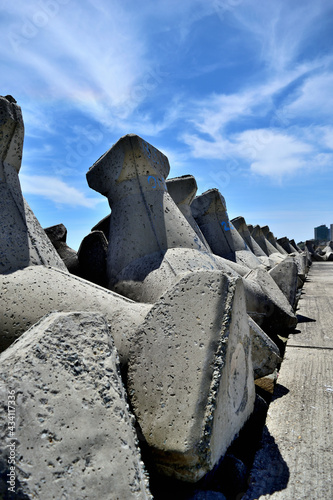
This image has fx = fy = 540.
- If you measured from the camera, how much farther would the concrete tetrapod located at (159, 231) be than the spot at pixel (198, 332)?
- Approximately 1.59 meters.
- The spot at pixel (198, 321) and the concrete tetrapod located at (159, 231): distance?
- Somewhere around 1.65 meters.
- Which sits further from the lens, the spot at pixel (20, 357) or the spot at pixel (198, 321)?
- I'd go with the spot at pixel (198, 321).
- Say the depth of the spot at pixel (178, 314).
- Depth: 2.54 meters.
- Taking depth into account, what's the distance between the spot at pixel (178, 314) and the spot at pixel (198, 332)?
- I'd say 0.14 meters.
